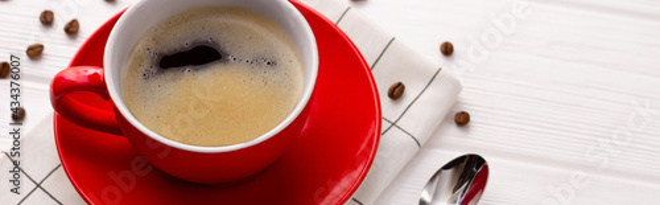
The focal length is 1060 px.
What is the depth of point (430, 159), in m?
0.550
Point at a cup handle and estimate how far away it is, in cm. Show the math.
Location: (78, 109)
Opposite edges: (60, 72), (115, 134)
Span in pixels = sqrt((115 - 60)**2 + (134 - 72)**2) = 83 px
Actual span ~ 3.5 cm
Depth = focal length * actual span / span in pixels = 1060 * 3.5 / 83 = 44.7 cm
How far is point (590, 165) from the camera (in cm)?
56.2
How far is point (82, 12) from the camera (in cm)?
56.4
